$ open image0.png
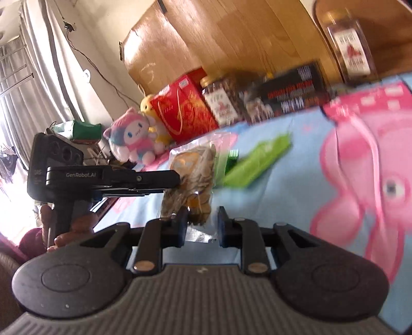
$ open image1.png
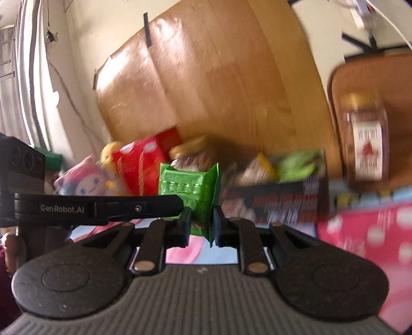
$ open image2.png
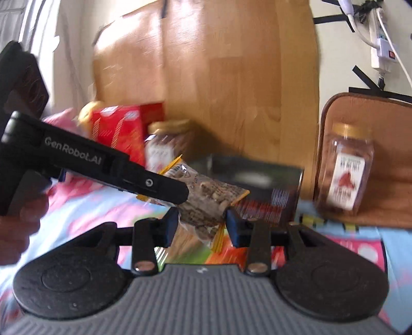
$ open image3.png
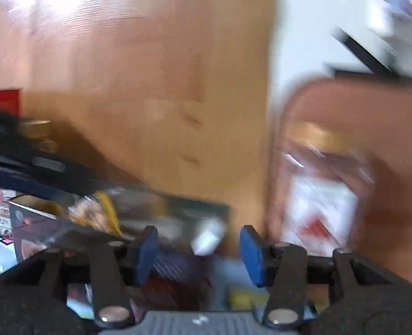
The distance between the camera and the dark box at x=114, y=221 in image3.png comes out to 0.275 metres.
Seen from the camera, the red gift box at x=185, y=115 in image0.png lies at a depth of 0.590 metres.
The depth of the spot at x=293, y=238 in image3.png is 0.268 metres.
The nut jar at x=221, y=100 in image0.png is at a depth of 0.485 metres.
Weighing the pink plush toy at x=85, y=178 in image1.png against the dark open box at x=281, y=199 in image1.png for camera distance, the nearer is the dark open box.
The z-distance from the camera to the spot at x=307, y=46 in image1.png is 0.297 metres.
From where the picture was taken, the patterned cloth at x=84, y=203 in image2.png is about 0.354 metres away.
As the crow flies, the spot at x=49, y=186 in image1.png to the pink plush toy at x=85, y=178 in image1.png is 0.433 metres.
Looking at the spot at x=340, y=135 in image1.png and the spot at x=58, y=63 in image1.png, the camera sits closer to the spot at x=340, y=135 in image1.png.
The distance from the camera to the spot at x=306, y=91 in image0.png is 0.294 metres.
